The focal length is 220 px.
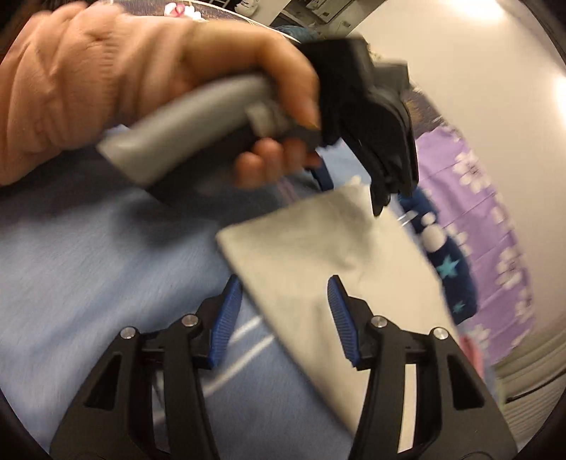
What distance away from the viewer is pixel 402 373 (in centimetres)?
4.8

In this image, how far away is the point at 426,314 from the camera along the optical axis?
21.7 centimetres

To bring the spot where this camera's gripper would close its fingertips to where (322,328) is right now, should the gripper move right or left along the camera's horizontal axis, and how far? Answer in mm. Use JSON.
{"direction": "right", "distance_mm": 21}

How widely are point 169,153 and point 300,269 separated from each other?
3.92 inches

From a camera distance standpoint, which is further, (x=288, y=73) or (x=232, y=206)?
(x=232, y=206)

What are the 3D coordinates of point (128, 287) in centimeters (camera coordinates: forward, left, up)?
(7.4, 6.7, -2.7)

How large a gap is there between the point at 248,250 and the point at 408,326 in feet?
0.584

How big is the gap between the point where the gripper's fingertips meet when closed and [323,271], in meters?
0.029

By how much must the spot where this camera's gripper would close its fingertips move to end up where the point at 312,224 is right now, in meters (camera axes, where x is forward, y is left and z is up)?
(0.036, -0.021, 0.036)

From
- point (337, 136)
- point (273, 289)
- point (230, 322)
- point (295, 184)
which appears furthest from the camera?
point (295, 184)

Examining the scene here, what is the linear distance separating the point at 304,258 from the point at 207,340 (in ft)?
0.287

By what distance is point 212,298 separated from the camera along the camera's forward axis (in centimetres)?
8.9

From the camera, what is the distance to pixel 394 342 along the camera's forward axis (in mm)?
62

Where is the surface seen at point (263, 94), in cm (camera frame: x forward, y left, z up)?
(8.5, 0.9, 5.8)

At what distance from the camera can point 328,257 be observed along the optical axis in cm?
15.5

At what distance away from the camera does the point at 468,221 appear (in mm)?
798

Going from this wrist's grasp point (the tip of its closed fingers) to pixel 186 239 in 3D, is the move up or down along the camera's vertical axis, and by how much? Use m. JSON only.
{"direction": "up", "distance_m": 0.029}

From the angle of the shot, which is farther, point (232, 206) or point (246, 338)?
point (232, 206)

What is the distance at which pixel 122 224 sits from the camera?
8.6cm

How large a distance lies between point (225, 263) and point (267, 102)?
0.082m

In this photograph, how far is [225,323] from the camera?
8.1cm

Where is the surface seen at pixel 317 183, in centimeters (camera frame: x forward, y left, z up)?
(22.3, -3.5, 4.3)

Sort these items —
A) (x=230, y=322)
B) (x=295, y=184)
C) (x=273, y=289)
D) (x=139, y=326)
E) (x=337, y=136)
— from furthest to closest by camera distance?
(x=295, y=184)
(x=337, y=136)
(x=273, y=289)
(x=230, y=322)
(x=139, y=326)

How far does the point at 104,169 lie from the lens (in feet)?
0.301

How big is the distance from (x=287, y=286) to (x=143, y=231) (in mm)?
83

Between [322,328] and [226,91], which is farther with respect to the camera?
[322,328]

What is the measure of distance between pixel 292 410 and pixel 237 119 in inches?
5.53
